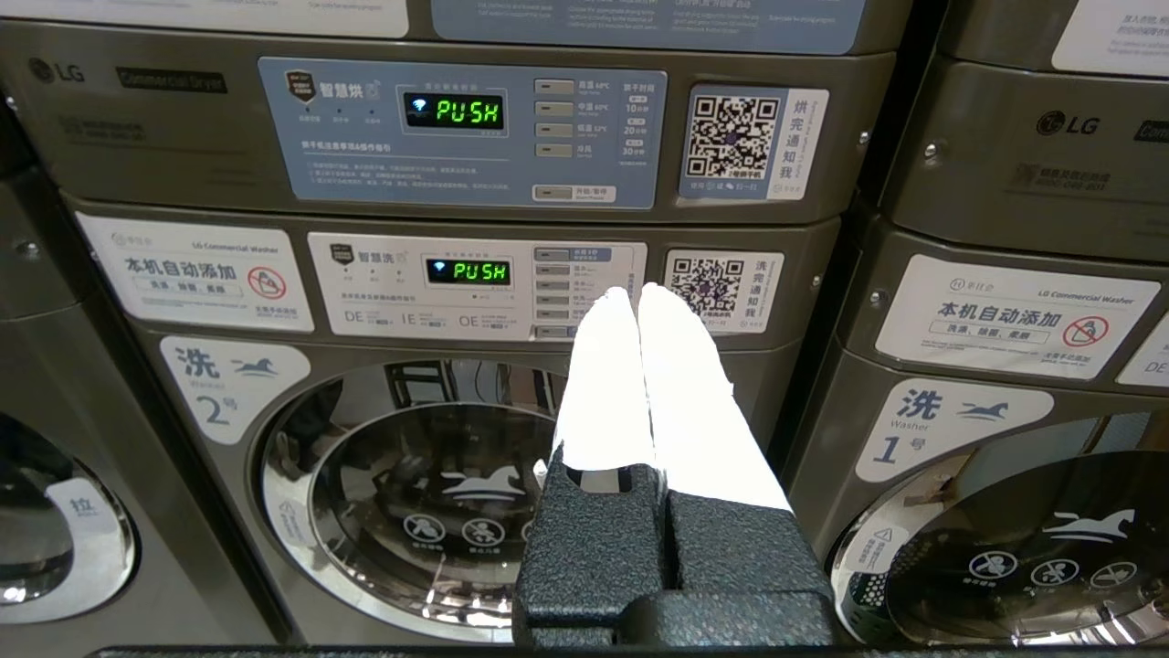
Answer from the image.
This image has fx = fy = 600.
Q1. Where would you grab the dryer, its left or right side, to pull it in toward the middle of the image?
A1. left

Q2. Suppose the dryer gets nudged to the right in the picture; would it end up more centred?
A2. no

